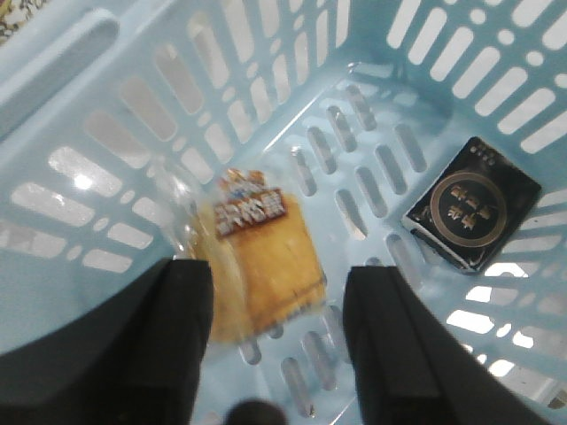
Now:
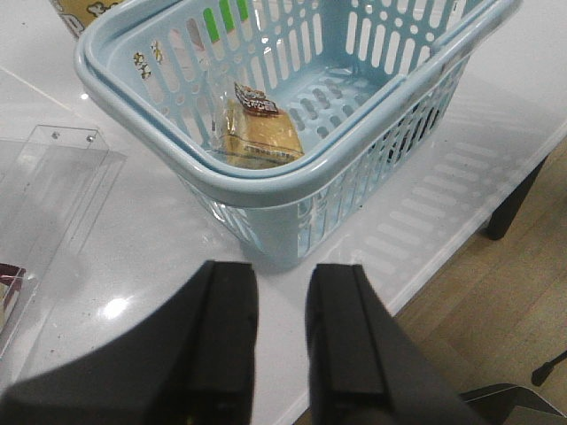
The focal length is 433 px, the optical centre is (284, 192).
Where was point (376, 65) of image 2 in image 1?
[438, 77]
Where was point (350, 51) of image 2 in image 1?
[395, 44]
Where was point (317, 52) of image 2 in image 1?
[338, 43]
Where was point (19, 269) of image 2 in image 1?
out of view
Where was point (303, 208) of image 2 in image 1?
out of view
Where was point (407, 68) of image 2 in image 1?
[495, 95]
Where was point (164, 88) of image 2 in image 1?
[65, 230]
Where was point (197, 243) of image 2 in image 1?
hidden
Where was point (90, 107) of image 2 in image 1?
out of view
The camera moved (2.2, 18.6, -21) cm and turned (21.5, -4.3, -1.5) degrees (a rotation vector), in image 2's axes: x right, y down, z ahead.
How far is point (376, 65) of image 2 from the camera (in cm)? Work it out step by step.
Same point in image 1: (438, 77)
Lens distortion: small
Corrected for the turn = (438, 77) rotated by (-21.5, 4.3, 1.5) degrees = (472, 246)
Disparity in y = 246 - 65 = 181 px
Pixels from centre = 246 - 192 = 54 px
Depth = (focal length * move down - pixels from centre * move ahead) / disparity = (433 * 18.6 - 54 * (-21)) / 181 = (8053.8 - (-1134)) / 181 = 9187.8 / 181 = 50.8 cm
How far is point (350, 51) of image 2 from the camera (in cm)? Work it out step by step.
Same point in image 1: (395, 44)
Lens distortion: small
Corrected for the turn = (395, 44) rotated by (-21.5, 4.3, 1.5) degrees = (426, 214)
Disparity in y = 214 - 51 = 163 px
Pixels from centre = 214 - 192 = 22 px
Depth = (focal length * move down - pixels from centre * move ahead) / disparity = (433 * 18.6 - 22 * (-21)) / 163 = (8053.8 - (-462)) / 163 = 8515.8 / 163 = 52.2 cm
